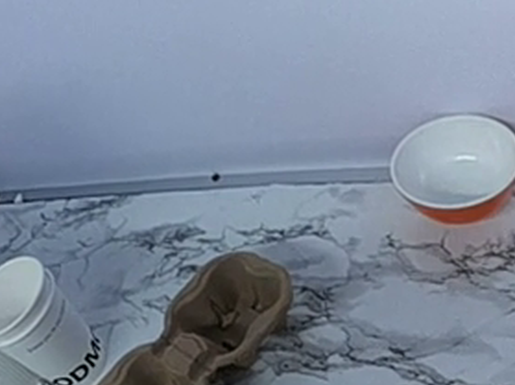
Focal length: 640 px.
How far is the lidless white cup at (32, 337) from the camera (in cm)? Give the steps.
True size ≈ 7.2 cm
Edges: (12, 358), (68, 302)
Size in pixels = √((68 - 12)² + (358 - 302)²) = 79 px
Distance = focal length × true size / size in pixels = 640 × 7.2 / 79 = 58.3 cm
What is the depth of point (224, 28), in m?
0.576
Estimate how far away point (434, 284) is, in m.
0.518
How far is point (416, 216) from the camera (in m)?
0.572
